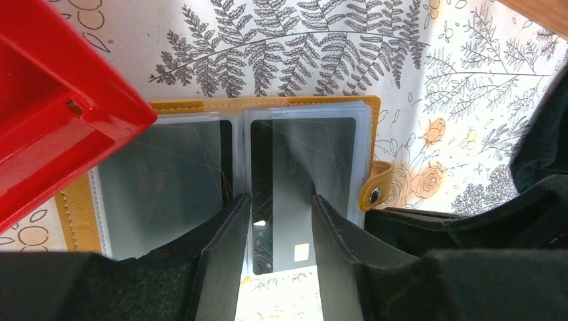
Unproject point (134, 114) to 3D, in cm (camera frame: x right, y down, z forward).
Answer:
(-4.6, -1.5, 8.8)

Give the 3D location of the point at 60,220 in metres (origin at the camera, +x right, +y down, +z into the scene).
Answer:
(-0.094, 0.024, 0.119)

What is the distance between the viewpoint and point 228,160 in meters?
0.134

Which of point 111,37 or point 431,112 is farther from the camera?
point 431,112

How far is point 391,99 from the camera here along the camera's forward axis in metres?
0.179

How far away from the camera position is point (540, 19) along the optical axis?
21.3 cm

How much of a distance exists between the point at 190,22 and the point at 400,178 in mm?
162

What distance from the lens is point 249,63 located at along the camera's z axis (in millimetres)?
135

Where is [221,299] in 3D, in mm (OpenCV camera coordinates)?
(-19, 40, 84)

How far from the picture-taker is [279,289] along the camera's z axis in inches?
7.20

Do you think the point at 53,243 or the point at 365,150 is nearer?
the point at 53,243

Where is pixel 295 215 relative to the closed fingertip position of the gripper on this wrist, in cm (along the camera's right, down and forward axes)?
(0.7, 0.9, 0.6)

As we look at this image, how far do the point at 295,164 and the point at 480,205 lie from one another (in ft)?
0.698

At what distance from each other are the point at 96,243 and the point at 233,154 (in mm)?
72

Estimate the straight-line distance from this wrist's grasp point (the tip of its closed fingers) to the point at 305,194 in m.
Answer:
0.013

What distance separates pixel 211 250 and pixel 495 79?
0.247 metres

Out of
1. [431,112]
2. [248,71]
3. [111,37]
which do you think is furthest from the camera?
[431,112]

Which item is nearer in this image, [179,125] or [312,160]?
[179,125]

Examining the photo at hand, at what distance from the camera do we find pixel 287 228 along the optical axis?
0.157 meters

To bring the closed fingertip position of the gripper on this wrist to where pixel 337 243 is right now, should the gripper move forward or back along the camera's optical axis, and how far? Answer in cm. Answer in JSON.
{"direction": "back", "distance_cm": 6.6}

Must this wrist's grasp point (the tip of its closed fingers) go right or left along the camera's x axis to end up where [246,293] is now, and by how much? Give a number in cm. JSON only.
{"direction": "left", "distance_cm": 2.1}

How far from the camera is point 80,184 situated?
0.386 ft

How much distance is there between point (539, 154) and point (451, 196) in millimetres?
89

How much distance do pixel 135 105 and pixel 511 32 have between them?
25.9cm

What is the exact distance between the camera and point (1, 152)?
7.2 centimetres

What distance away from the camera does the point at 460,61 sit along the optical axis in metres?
0.196

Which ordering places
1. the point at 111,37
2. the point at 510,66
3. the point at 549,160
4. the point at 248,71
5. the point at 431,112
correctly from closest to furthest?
the point at 111,37, the point at 248,71, the point at 431,112, the point at 510,66, the point at 549,160
